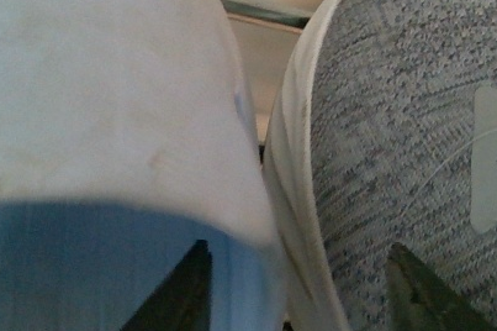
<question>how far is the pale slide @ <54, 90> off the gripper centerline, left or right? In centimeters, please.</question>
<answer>Left: 4.1 centimeters.</answer>
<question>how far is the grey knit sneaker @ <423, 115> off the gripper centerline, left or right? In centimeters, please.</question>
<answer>Right: 3.2 centimeters.</answer>
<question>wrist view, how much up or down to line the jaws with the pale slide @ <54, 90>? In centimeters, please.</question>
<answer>Up: 3.9 centimeters.</answer>
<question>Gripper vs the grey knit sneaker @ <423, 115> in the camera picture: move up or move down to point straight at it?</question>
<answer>Up.</answer>
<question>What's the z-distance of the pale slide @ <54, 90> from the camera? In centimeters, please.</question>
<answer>7.7 centimeters.</answer>
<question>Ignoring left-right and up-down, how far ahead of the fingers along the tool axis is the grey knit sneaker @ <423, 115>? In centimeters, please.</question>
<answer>3.4 centimeters.</answer>
